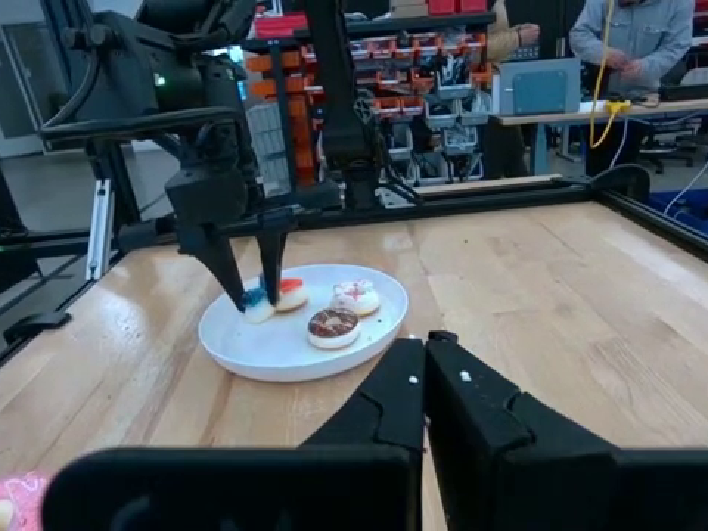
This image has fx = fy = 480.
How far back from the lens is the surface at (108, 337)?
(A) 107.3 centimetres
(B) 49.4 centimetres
(B)
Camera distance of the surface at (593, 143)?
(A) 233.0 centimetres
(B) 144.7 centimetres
(A)
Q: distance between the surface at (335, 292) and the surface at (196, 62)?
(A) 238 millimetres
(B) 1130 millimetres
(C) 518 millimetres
(A)
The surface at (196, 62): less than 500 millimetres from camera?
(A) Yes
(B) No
(A)
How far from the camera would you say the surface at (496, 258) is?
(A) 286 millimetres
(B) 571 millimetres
(B)
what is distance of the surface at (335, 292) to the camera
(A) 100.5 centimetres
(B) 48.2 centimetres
(B)
